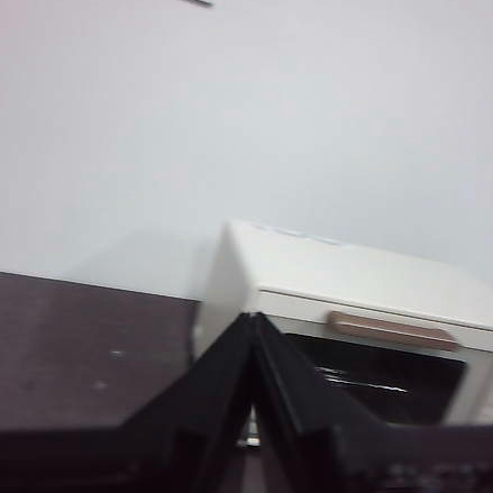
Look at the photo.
1. How far away from the fingertips is the handle? Answer in a sentence.
The handle is located 14.6 inches from the end effector's fingertips.
